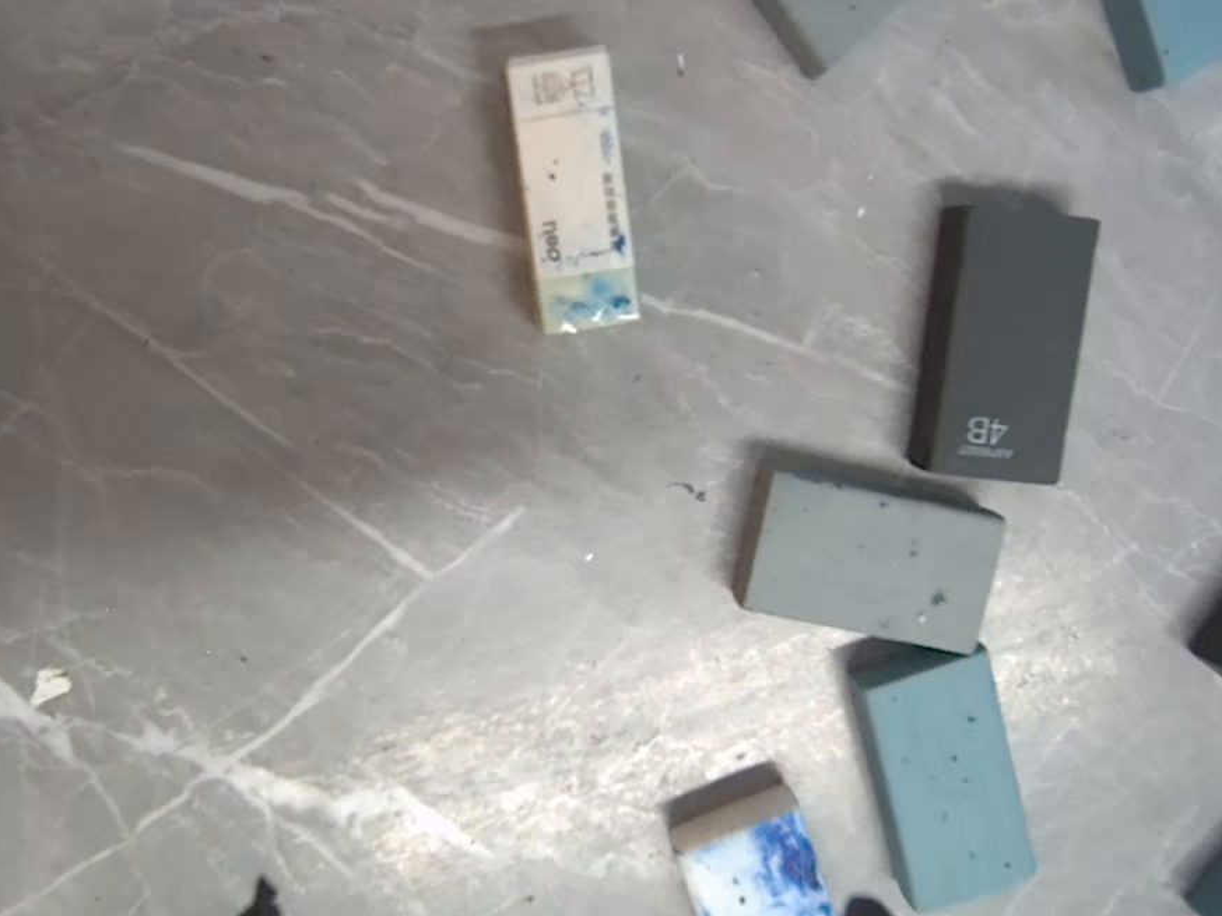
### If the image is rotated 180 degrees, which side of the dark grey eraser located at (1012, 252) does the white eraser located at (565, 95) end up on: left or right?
right

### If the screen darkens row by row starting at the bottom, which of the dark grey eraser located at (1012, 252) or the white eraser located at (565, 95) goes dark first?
the dark grey eraser

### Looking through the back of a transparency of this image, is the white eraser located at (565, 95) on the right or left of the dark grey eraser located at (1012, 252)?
right

